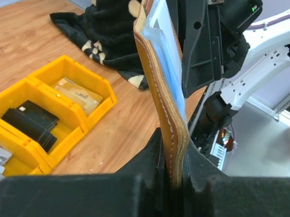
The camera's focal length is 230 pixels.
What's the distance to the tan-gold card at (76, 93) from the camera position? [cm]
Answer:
63.5
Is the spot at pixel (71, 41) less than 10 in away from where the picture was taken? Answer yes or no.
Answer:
no
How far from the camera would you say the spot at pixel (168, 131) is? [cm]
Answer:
9.5
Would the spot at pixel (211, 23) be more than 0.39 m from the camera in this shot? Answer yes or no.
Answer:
no
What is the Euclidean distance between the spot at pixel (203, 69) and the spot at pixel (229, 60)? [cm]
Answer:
13.2
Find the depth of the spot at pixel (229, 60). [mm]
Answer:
356
